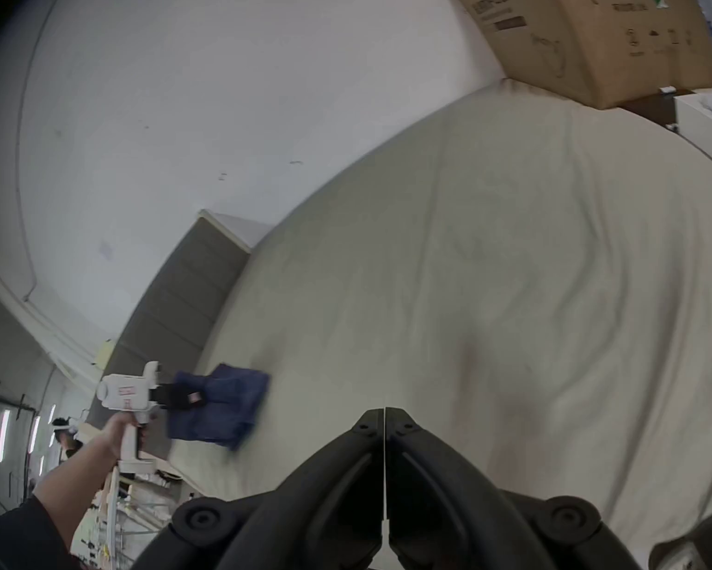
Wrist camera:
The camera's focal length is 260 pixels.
The camera depth at the grey headboard near (x=178, y=302) is 99.9 centimetres.
In camera coordinates, the shirt near (x=223, y=404) has a depth of 45.1 centimetres.
Looking at the point at (x=513, y=197) and the point at (x=273, y=376), the one further back is the point at (x=273, y=376).
In the real scene, the shirt near (x=223, y=404) and the grey headboard near (x=178, y=302) are separated by 77.4 centimetres, point to point.
With the point at (x=543, y=306) set to zero depth, the point at (x=377, y=164) sits at 59.5 centimetres.
